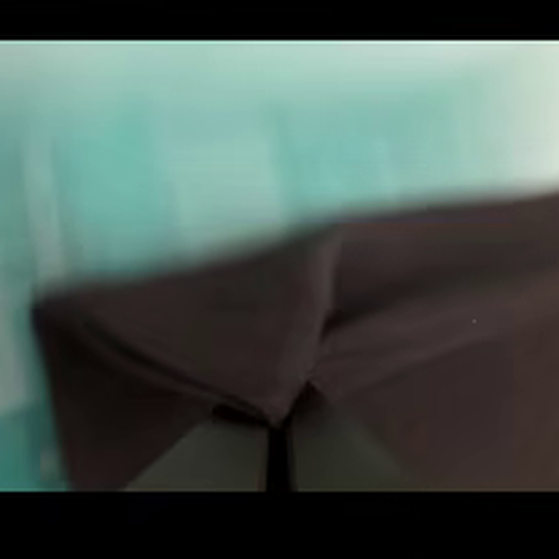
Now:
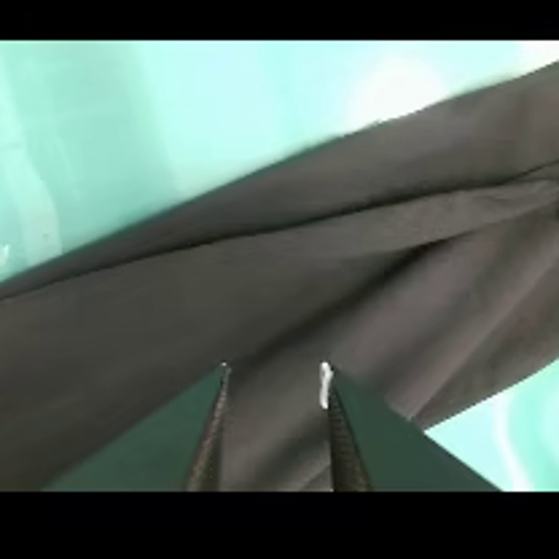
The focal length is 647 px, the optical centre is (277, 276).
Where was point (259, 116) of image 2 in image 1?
out of view
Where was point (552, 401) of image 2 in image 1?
out of view
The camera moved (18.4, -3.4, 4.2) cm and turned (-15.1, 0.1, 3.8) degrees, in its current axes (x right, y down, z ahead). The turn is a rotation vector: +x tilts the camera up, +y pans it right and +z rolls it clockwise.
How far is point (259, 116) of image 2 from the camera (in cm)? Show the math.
Match in image 1: out of view, so can't triangulate
Estimated depth ≈ 29.8 cm
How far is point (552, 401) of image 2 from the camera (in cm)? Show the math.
Match in image 1: out of view, so can't triangulate
Estimated depth ≈ 40.1 cm
